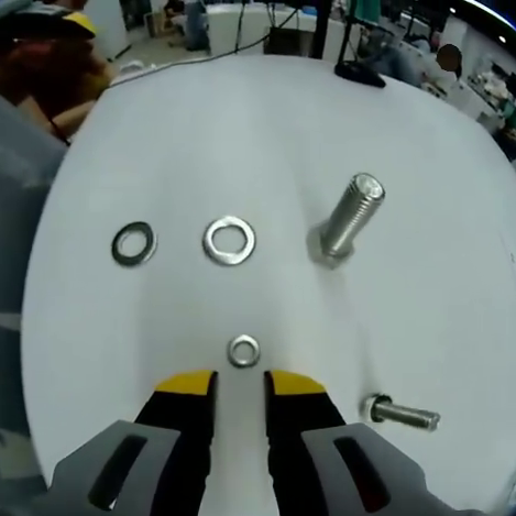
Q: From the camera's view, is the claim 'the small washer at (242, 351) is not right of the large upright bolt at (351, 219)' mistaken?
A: No
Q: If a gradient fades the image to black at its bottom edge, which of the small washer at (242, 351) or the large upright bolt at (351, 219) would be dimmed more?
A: The small washer
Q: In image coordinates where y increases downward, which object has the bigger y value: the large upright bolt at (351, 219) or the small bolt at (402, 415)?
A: The small bolt
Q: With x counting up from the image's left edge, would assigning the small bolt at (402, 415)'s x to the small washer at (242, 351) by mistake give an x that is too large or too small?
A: Too large
